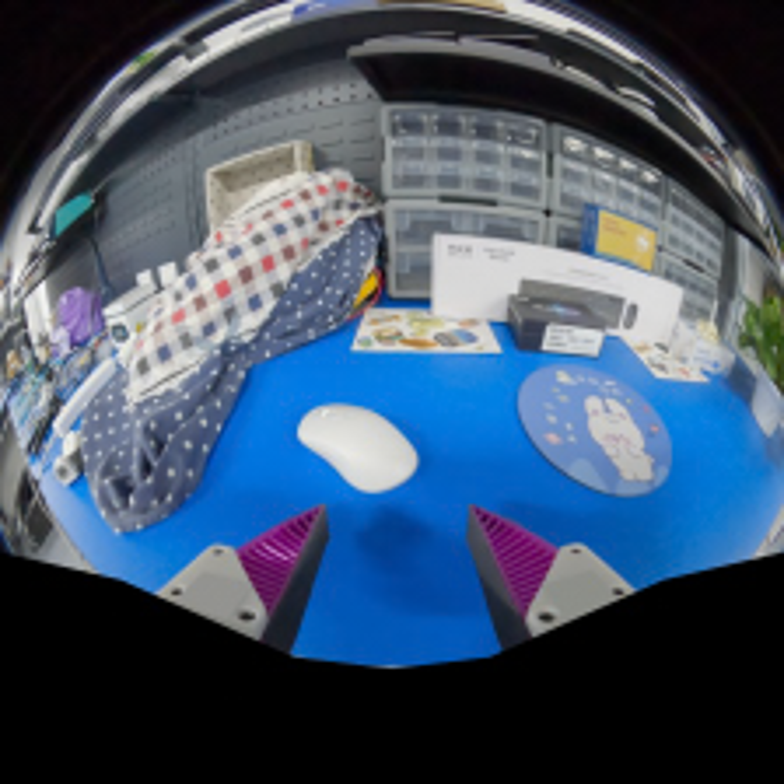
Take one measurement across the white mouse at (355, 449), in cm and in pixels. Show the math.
True size: about 6.0 cm
Endpoints: (336, 472), (382, 418)
Size in the image = sqrt((382 - 336)^2 + (472 - 418)^2) = 71 px
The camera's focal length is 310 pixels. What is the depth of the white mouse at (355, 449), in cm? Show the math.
Depth = focal length * true size / size in the image = 310 * 6.0 / 71 = 26.2 cm
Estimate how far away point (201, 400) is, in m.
0.296
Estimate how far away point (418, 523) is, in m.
0.216
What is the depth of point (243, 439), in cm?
28.7
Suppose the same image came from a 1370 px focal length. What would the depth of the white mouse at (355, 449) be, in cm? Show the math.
Depth = focal length * true size / size in the image = 1370 * 6.0 / 71 = 115.8 cm
